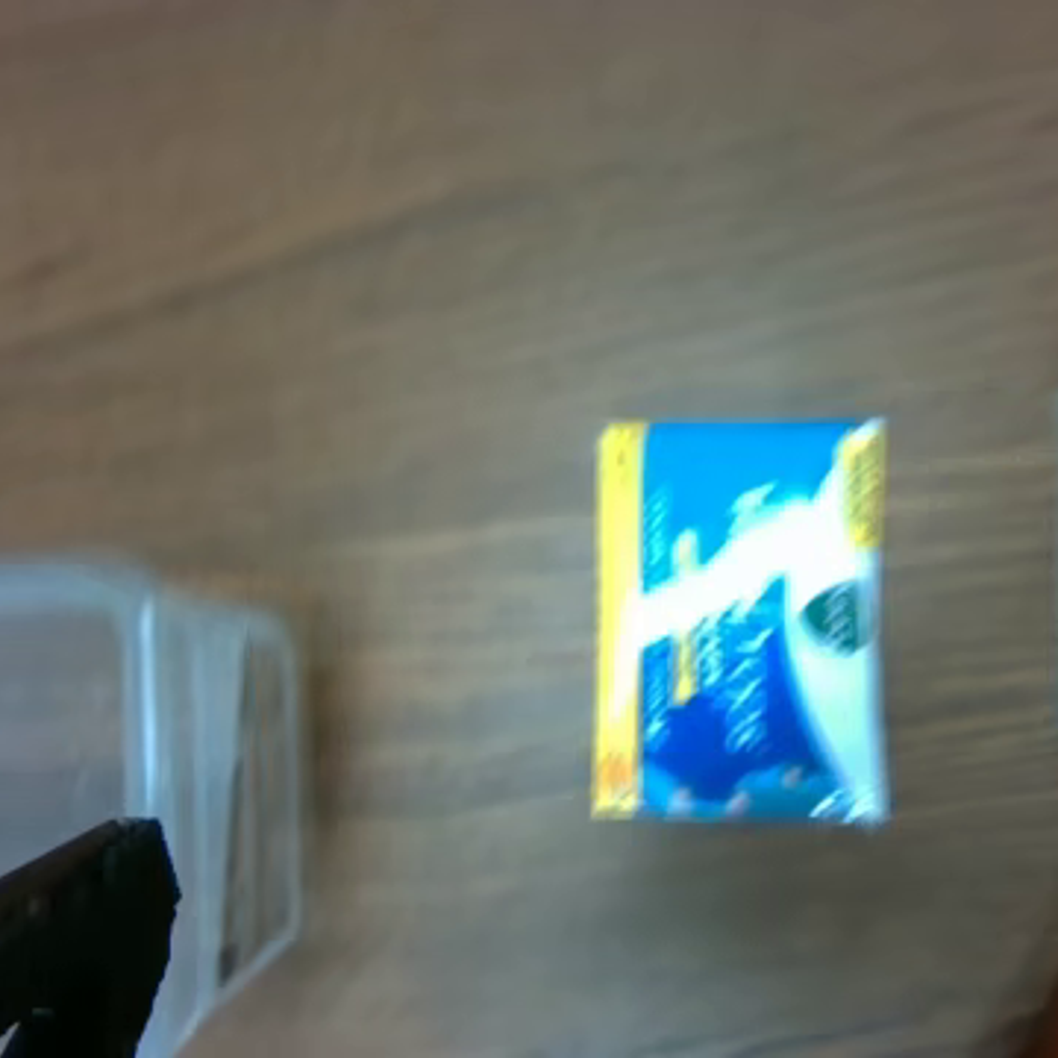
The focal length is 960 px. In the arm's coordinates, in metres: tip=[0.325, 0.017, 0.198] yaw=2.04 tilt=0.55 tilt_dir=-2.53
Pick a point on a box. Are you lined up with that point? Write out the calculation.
Box: at (742, 501)
Going straight down, the gripper lands at: (669, 718)
Offset right in the picture ~ 0.021 m
Offset up in the picture ~ 0.062 m
Picture right, in the arm's axes = (cos(yaw), sin(yaw)) = (cos(2.04), sin(2.04)) = (-0.452, 0.892)
Picture up, in the arm's axes = (-sin(yaw), cos(yaw)) = (-0.892, -0.452)
Move = offset right * picture right + offset up * picture up = 0.021 * (-0.452, 0.892) + 0.062 * (-0.892, -0.452) = (-0.065, -0.009) m
New position = tip + move = (0.325, 0.017) + (-0.065, -0.009) = (0.260, 0.008) m
Distance to move = sqrt((-0.065)**2 + (-0.009)**2) = 0.066 m
Lined up (within 0.02 m)? 0.066 >= 0.02, so no
